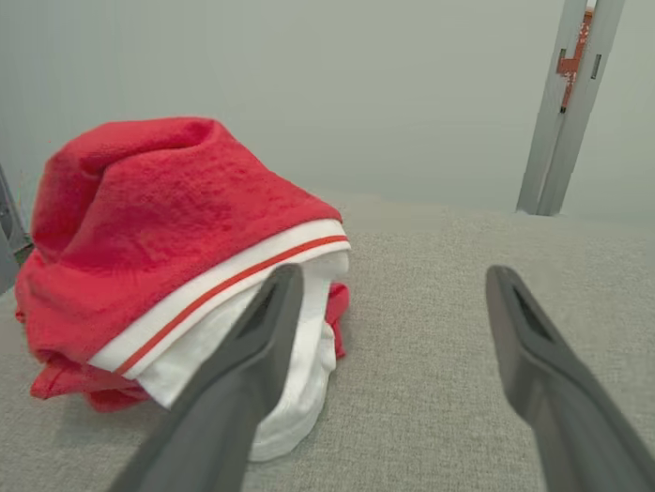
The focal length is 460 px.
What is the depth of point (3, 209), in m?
0.88
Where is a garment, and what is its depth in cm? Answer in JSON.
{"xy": [157, 243], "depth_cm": 20.4}
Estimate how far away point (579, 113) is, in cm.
70.7
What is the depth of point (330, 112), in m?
0.74
